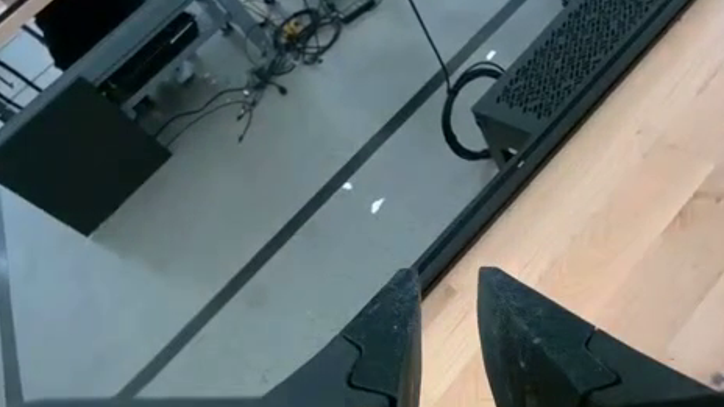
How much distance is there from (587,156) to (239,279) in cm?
155.8

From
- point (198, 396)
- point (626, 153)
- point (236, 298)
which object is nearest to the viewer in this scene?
point (626, 153)

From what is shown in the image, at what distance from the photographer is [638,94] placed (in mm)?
428

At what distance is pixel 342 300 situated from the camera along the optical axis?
1537 millimetres

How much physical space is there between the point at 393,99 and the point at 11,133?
1568 mm

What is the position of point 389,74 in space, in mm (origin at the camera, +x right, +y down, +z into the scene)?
(116, -539, 2094)

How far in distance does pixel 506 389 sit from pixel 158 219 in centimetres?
238.0

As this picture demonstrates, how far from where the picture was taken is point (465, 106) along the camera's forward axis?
5.049 ft

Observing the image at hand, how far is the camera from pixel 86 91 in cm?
222.9

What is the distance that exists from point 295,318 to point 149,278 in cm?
80.8

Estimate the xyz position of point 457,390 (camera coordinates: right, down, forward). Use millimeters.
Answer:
(69, 134, 360)

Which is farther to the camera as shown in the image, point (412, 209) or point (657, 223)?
point (412, 209)

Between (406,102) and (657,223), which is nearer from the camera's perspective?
(657,223)

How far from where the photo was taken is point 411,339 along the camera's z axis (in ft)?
0.244

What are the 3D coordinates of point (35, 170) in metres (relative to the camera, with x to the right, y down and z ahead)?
(-1.396, -0.141, 2.247)

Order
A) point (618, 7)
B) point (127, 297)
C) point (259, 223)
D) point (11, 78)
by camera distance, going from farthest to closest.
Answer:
point (11, 78) → point (127, 297) → point (259, 223) → point (618, 7)

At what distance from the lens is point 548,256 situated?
0.384m

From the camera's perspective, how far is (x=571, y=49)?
0.873 meters

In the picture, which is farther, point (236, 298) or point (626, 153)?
point (236, 298)

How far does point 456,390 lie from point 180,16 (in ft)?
8.273

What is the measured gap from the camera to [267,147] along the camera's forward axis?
220.2 centimetres

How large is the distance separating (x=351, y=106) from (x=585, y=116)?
1696 mm

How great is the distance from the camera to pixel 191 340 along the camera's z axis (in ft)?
5.755
